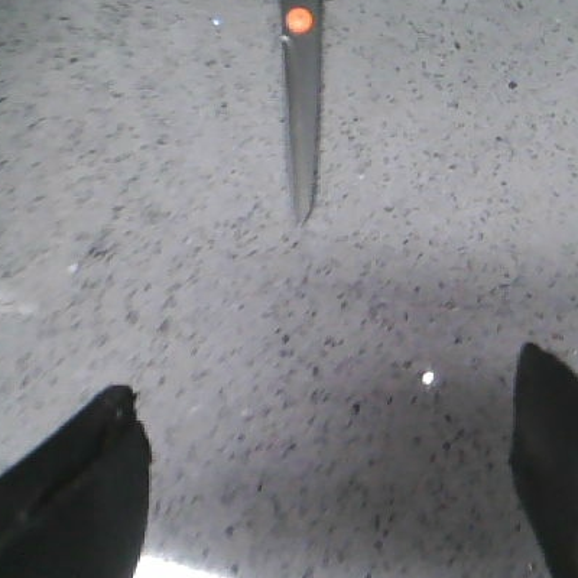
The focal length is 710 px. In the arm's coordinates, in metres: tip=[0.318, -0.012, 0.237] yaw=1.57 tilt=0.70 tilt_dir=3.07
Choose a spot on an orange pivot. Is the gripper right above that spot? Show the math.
Orange pivot: pixel (301, 19)
Where the gripper would land: (318, 463)
Error right in the picture ≈ -0.004 m
Error up in the picture ≈ 0.163 m
Picture right, in the arm's axes = (cos(yaw), sin(yaw)) = (cos(1.57), sin(1.57)) = (0.001, 1.000)
Picture up, in the arm's axes = (-sin(yaw), cos(yaw)) = (-1.000, 0.001)
Move = error right * picture right + error up * picture up = -0.004 * (0.001, 1.000) + 0.163 * (-1.000, 0.001) = (-0.163, -0.004) m
Goal = tip + move = (0.318, -0.012) + (-0.163, -0.004) = (0.155, -0.016) m
Length of the move = sqrt((-0.163)^2 + (-0.004)^2) = 0.163 m
Lined up (within 0.02 m)? 0.163 >= 0.02, so no
